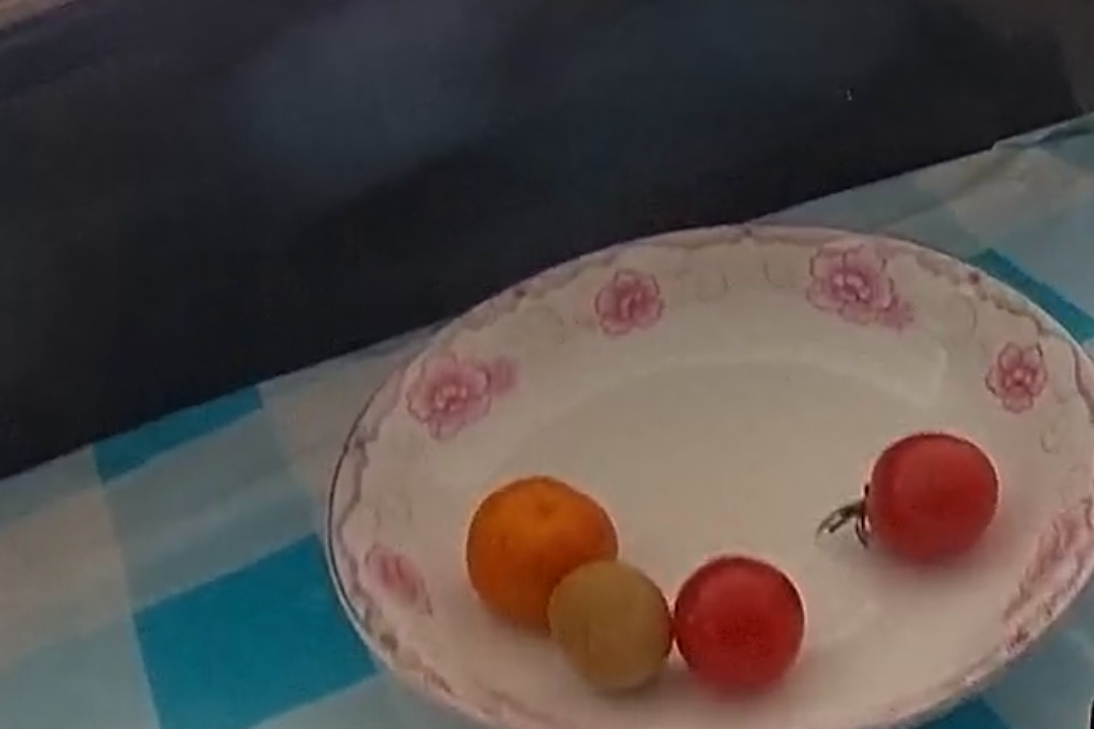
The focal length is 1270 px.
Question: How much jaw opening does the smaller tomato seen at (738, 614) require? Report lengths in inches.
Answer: Approx. 1.0 inches

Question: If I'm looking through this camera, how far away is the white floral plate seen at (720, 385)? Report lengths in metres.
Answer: Approx. 0.332 metres

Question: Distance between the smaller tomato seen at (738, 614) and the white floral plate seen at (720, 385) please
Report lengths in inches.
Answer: Approx. 3.9 inches

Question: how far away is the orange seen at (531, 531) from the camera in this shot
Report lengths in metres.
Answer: Approx. 0.265 metres

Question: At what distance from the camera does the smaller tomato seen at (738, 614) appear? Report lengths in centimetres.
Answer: Approx. 25.1 centimetres

